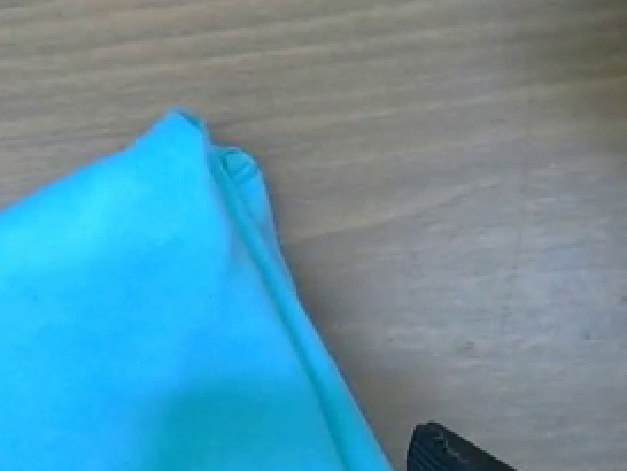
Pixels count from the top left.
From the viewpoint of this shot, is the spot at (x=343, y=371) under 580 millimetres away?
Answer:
Yep
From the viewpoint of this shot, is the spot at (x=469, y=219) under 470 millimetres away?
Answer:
Yep
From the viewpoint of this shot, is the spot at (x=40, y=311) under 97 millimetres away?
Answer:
Nope
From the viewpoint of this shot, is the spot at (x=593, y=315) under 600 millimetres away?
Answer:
Yep
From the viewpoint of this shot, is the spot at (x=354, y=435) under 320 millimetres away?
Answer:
Yep
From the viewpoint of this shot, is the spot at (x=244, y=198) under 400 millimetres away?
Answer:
Yep
